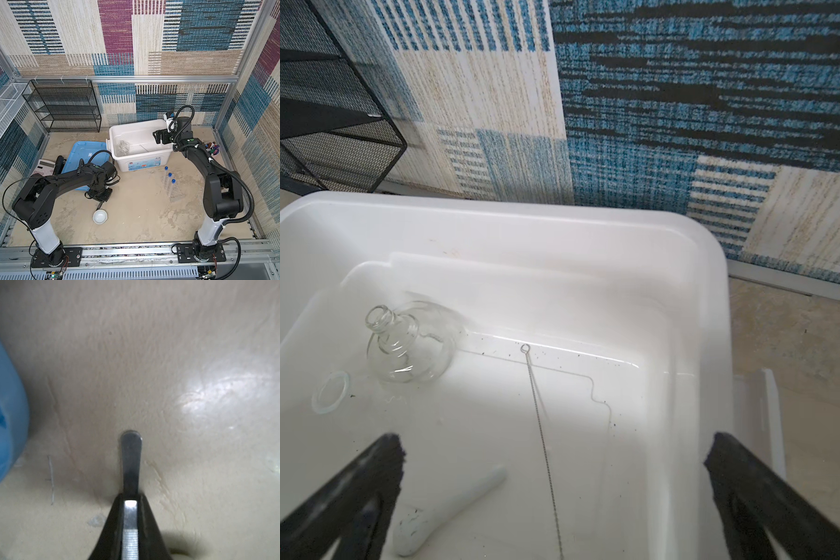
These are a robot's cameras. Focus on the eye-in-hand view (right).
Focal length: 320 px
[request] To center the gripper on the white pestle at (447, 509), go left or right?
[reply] Left
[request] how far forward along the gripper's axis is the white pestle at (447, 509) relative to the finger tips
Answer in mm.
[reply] Around 96 millimetres
